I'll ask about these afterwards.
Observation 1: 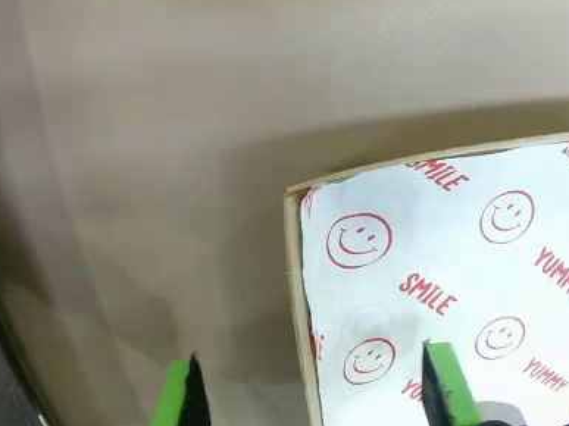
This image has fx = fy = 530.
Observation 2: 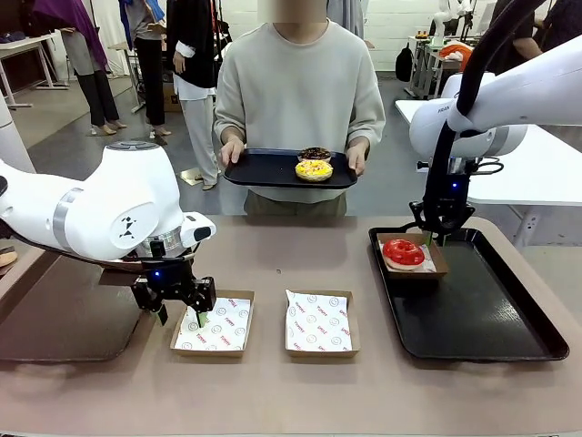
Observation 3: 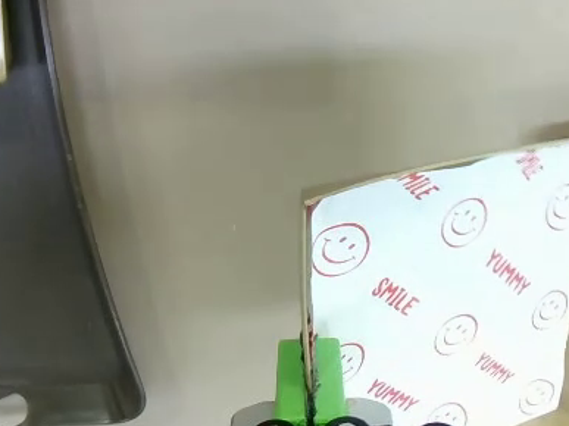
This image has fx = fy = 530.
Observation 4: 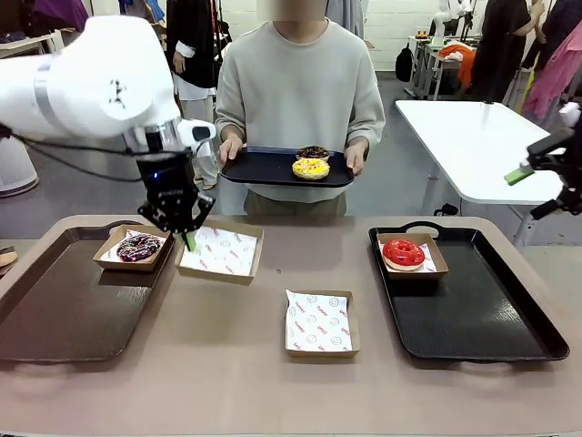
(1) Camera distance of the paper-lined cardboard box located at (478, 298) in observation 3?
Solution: 171mm
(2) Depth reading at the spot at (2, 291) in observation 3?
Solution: 317mm
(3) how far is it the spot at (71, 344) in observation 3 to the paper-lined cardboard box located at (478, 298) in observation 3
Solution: 275mm
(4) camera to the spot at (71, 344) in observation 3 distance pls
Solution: 336mm
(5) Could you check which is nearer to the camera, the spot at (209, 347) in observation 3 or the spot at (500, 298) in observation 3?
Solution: The spot at (500, 298) in observation 3
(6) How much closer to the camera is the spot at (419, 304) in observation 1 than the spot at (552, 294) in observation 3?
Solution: 26mm
